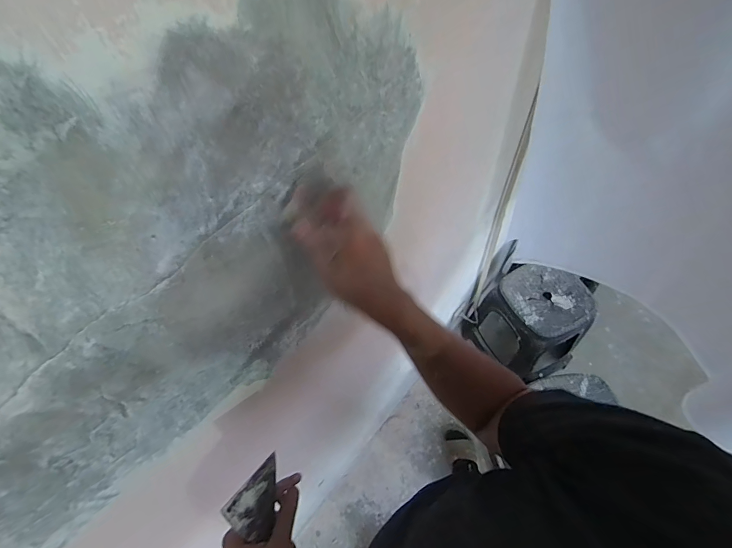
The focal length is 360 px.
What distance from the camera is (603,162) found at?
0.719m

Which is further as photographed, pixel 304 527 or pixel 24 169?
pixel 304 527

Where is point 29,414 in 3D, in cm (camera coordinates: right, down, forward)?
(-23.8, 9.9, 25.6)

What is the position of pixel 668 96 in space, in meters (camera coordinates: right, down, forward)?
(0.461, -0.270, 0.551)

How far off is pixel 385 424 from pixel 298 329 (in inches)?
46.51

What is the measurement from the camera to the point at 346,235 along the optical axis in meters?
0.366

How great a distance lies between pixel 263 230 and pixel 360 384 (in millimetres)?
1213

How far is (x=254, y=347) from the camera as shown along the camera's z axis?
443 mm

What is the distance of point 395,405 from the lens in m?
1.552

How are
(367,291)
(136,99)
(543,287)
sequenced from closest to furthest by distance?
(136,99), (367,291), (543,287)

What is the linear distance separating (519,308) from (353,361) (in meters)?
0.659

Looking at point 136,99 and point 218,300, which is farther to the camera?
point 218,300

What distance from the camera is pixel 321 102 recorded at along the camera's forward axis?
316 millimetres

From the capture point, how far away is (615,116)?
2.097ft

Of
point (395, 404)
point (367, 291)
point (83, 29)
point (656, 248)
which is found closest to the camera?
point (83, 29)

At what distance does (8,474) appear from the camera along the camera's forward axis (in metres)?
0.269

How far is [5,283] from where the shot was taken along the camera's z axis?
20.3cm

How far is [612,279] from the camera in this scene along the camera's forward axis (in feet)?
2.865

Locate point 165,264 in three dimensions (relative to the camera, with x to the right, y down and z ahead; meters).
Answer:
(-0.155, -0.008, 0.280)

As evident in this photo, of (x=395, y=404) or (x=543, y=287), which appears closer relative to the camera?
(x=543, y=287)

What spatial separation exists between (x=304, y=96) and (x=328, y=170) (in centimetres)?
8.4

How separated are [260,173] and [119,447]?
29.6 cm

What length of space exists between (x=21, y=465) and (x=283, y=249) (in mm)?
267
